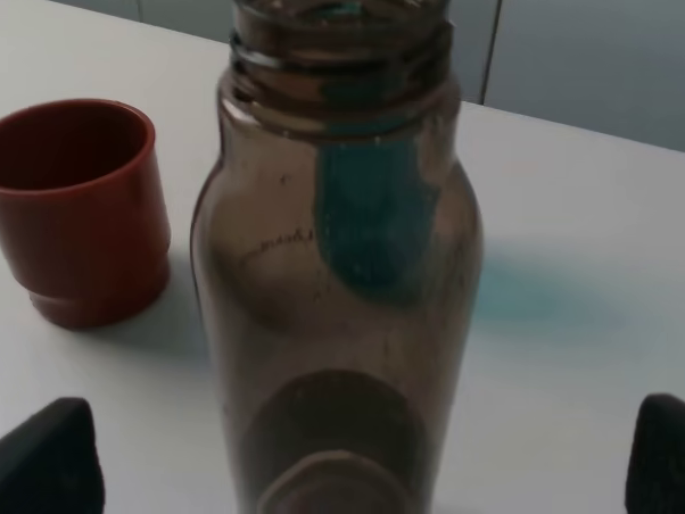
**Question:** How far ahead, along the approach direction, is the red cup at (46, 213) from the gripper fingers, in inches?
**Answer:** The red cup at (46, 213) is 6.6 in ahead.

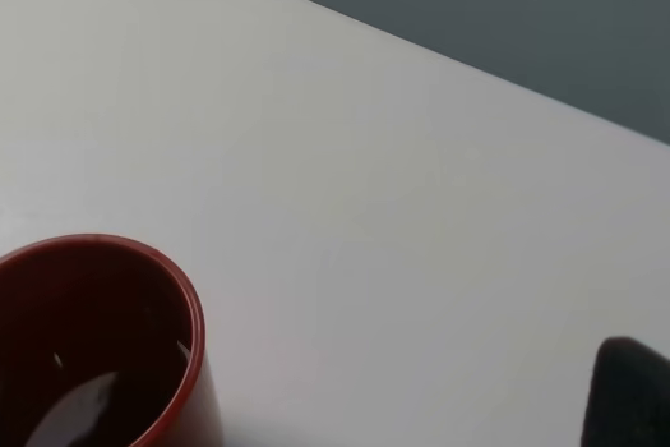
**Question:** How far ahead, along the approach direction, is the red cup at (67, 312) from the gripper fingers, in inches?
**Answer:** The red cup at (67, 312) is 5.9 in ahead.

